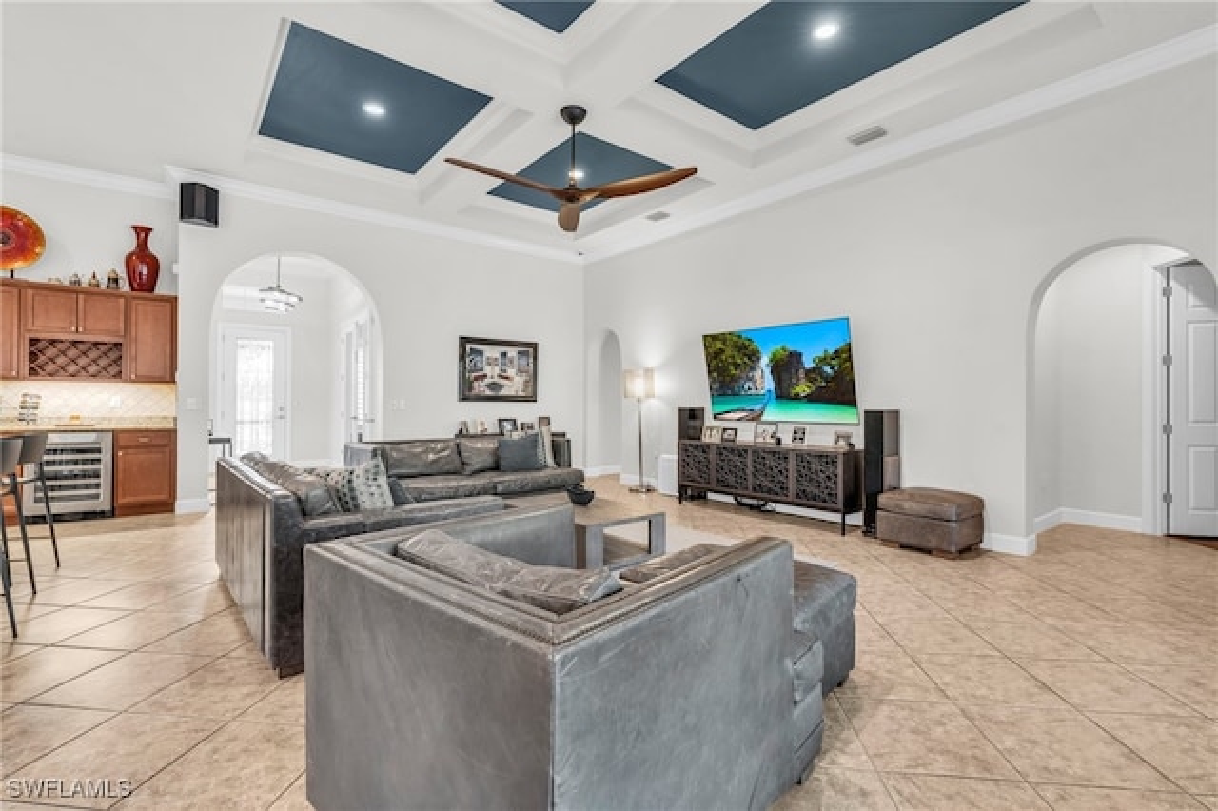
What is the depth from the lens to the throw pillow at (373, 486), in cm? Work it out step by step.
Edges: (372, 458), (384, 509)
Physical size parallel to the image plane ~ 26.1 cm
Size in pixels = sqrt((384 - 372)**2 + (509 - 458)**2) = 52 px
Focal length ~ 580 px
Depth = focal length * physical size / size in pixels = 580 * 26.1 / 52 = 291.1 cm
